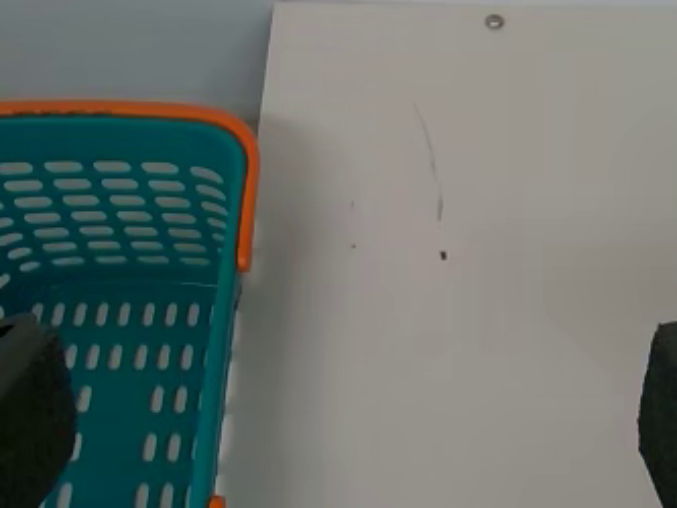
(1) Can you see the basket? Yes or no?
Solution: yes
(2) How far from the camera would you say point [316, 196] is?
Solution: ~53.2 centimetres
